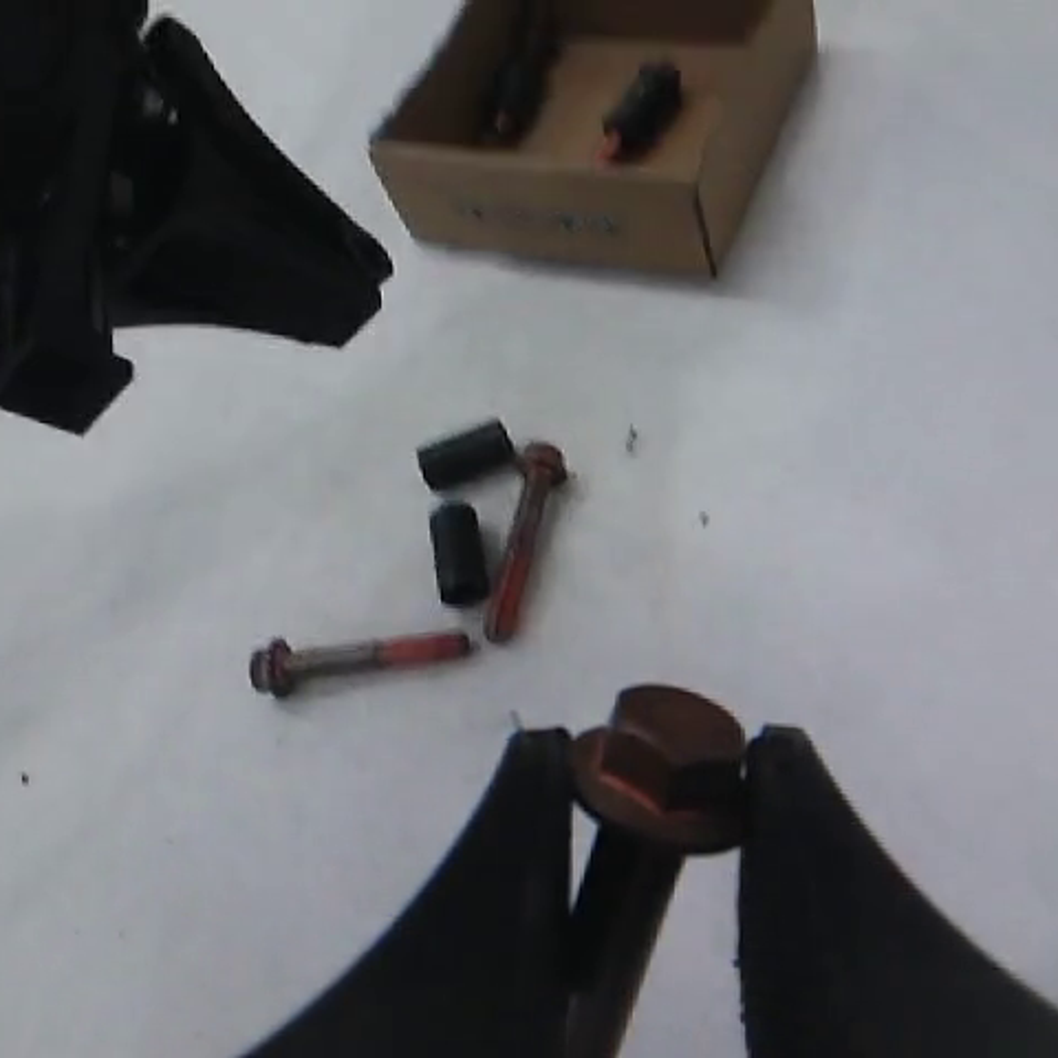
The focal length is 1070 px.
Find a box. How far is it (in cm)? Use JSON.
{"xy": [598, 210], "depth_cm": 43.0}
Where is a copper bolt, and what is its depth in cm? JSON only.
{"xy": [620, 918], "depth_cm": 10.3}
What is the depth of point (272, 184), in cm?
28.5
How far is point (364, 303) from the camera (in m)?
0.297
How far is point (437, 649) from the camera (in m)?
0.367
